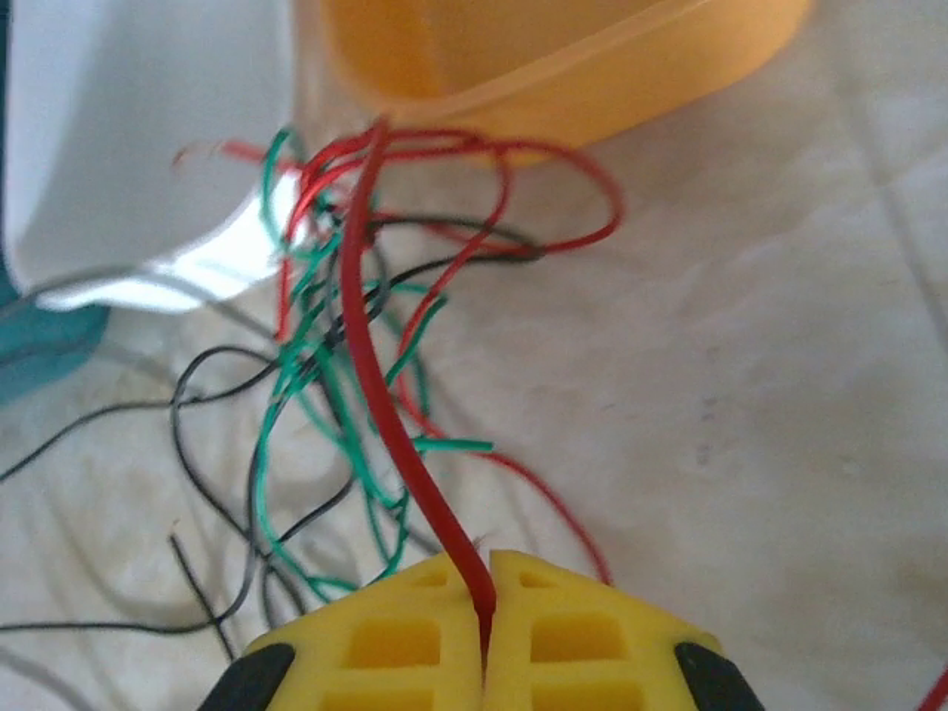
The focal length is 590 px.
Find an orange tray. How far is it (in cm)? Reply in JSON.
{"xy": [571, 73], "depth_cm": 15.6}
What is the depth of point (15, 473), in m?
0.33
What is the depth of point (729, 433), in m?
0.18
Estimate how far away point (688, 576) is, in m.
0.18
